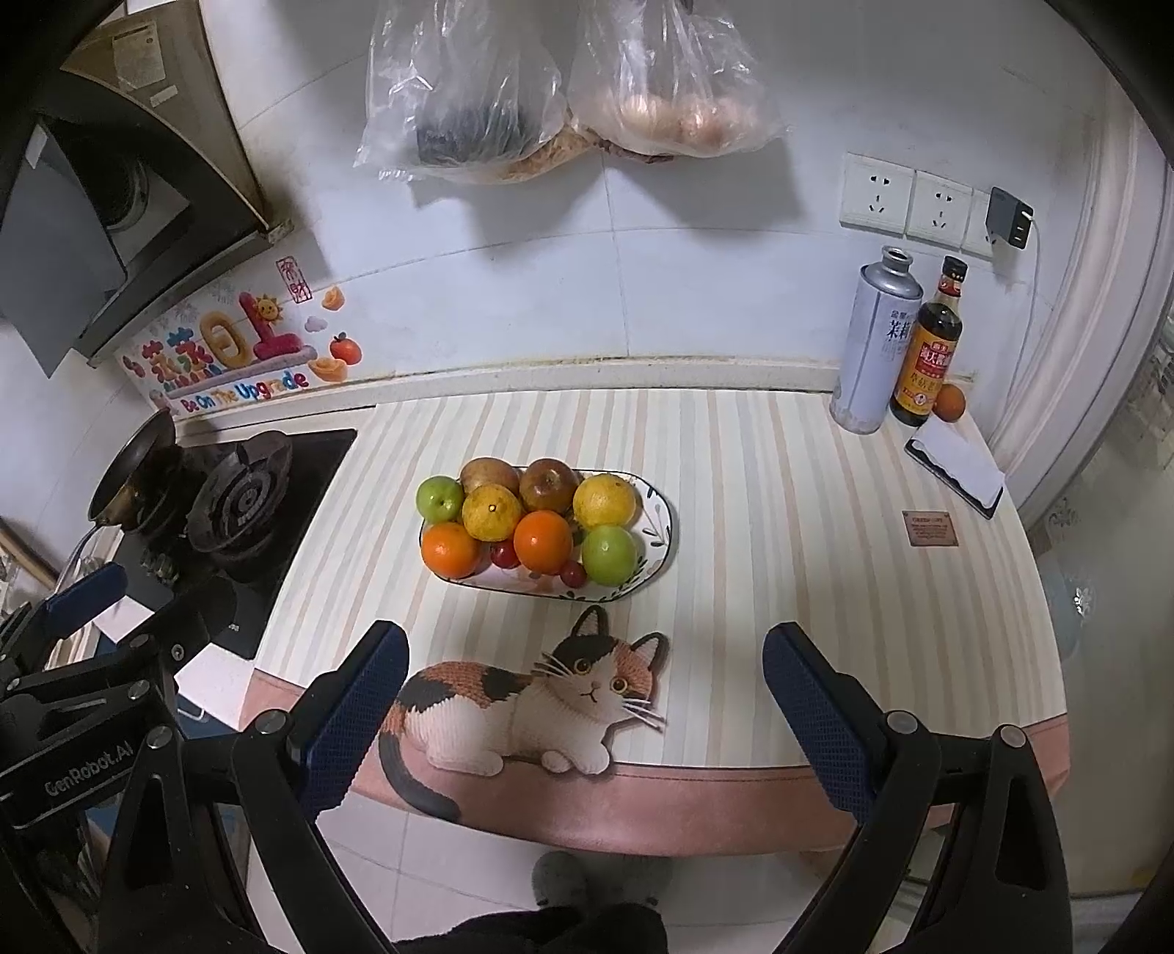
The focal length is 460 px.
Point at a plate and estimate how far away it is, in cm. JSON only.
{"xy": [657, 524], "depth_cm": 46.2}
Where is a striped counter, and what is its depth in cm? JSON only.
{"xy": [770, 514], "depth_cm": 47.0}
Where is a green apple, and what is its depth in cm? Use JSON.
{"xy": [607, 554], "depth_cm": 40.7}
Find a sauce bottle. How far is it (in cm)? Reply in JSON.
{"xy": [931, 353], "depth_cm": 41.8}
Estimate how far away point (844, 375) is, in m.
0.485
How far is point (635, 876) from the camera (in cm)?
80.1
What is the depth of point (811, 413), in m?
0.551
